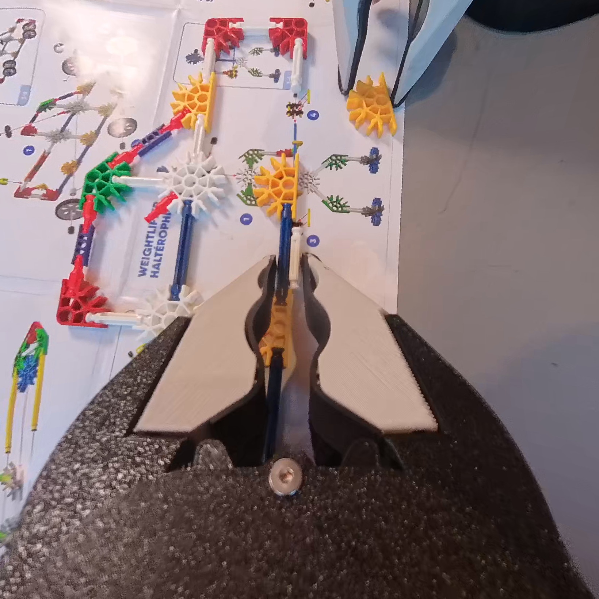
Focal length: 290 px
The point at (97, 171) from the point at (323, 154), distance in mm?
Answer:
approx. 124mm
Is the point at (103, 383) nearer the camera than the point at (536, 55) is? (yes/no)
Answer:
yes
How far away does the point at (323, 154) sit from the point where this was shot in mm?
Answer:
approx. 164mm
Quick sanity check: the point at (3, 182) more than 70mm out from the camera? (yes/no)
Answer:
yes
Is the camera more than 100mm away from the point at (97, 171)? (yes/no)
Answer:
yes
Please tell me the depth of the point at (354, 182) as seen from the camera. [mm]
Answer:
approx. 161mm
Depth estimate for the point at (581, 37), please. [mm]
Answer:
approx. 170mm
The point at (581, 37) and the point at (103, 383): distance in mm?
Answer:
approx. 328mm
